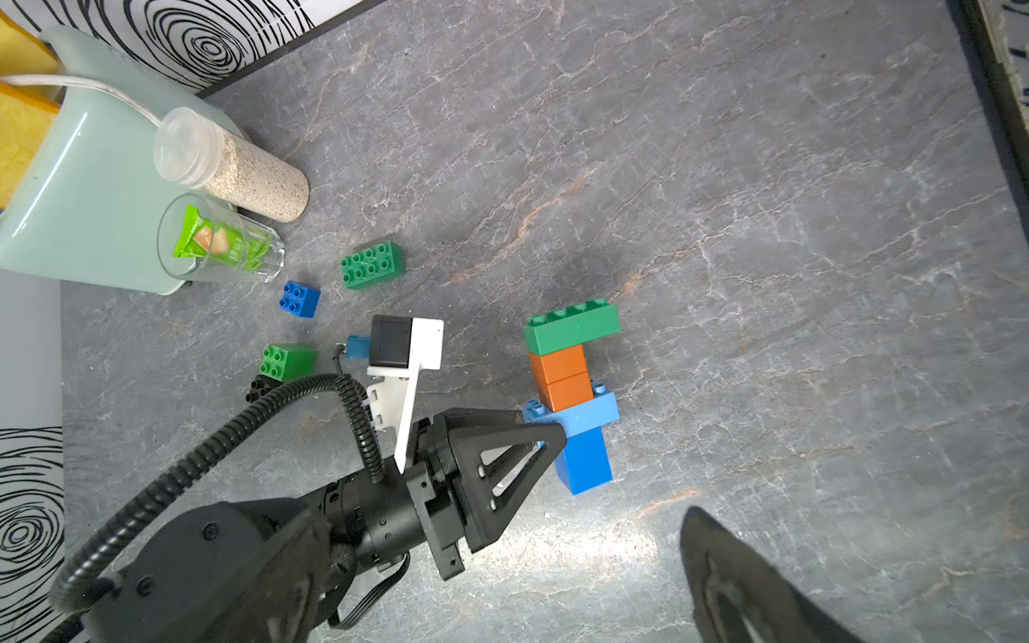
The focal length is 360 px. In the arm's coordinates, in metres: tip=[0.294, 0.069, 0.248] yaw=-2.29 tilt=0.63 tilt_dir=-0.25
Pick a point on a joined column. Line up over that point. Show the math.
Joined column: at (573, 390)
Where the gripper would land: (590, 407)
Offset right in the image ≈ -0.004 m
Offset up in the image ≈ 0.020 m
Image right, in the arm's axes = (cos(yaw), sin(yaw)) = (cos(-2.29), sin(-2.29)) = (-0.659, -0.752)
Image up, in the arm's axes = (-sin(yaw), cos(yaw)) = (0.752, -0.659)
Move = offset right × image right + offset up × image up = -0.004 × (-0.659, -0.752) + 0.020 × (0.752, -0.659) = (0.018, -0.010) m
New position = tip + move = (0.294, 0.069) + (0.018, -0.010) = (0.312, 0.059) m
Length of the move = √(0.018² + (-0.010)²) = 0.021 m
Lined up before the move (within 0.02 m)? 0.021 ≥ 0.02, so no
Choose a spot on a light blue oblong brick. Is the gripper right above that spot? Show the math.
Light blue oblong brick: at (594, 415)
Where the gripper would land: (590, 407)
Offset right in the image ≈ 0.009 m
Offset up in the image ≈ 0.004 m
Image right, in the arm's axes = (cos(yaw), sin(yaw)) = (cos(-2.29), sin(-2.29)) = (-0.659, -0.752)
Image up, in the arm's axes = (-sin(yaw), cos(yaw)) = (0.752, -0.659)
Move = offset right × image right + offset up × image up = 0.009 × (-0.659, -0.752) + 0.004 × (0.752, -0.659) = (-0.003, -0.009) m
New position = tip + move = (0.294, 0.069) + (-0.003, -0.009) = (0.291, 0.060) m
Length of the move = √((-0.003)² + (-0.009)²) = 0.009 m
Lined up (within 0.02 m)? 0.009 < 0.02, so yes
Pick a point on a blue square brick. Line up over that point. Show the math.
Blue square brick: at (587, 461)
Where the gripper would land: (590, 407)
Offset right in the image ≈ 0.003 m
Offset up in the image ≈ -0.028 m
Image right, in the arm's axes = (cos(yaw), sin(yaw)) = (cos(-2.29), sin(-2.29)) = (-0.659, -0.752)
Image up, in the arm's axes = (-sin(yaw), cos(yaw)) = (0.752, -0.659)
Move = offset right × image right + offset up × image up = 0.003 × (-0.659, -0.752) + (-0.028) × (0.752, -0.659) = (-0.023, 0.016) m
New position = tip + move = (0.294, 0.069) + (-0.023, 0.016) = (0.271, 0.085) m
Length of the move = √((-0.023)² + 0.016²) = 0.028 m
Lined up before the move (within 0.02 m)? 0.028 ≥ 0.02, so no
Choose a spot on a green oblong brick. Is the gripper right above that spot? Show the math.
Green oblong brick: at (573, 331)
Where the gripper would land: (590, 407)
Offset right in the image ≈ -0.004 m
Offset up in the image ≈ 0.059 m
Image right, in the arm's axes = (cos(yaw), sin(yaw)) = (cos(-2.29), sin(-2.29)) = (-0.659, -0.752)
Image up, in the arm's axes = (-sin(yaw), cos(yaw)) = (0.752, -0.659)
Move = offset right × image right + offset up × image up = -0.004 × (-0.659, -0.752) + 0.059 × (0.752, -0.659) = (0.047, -0.036) m
New position = tip + move = (0.294, 0.069) + (0.047, -0.036) = (0.341, 0.033) m
Length of the move = √(0.047² + (-0.036)²) = 0.059 m
Lined up (within 0.02 m)? 0.059 ≥ 0.02, so no
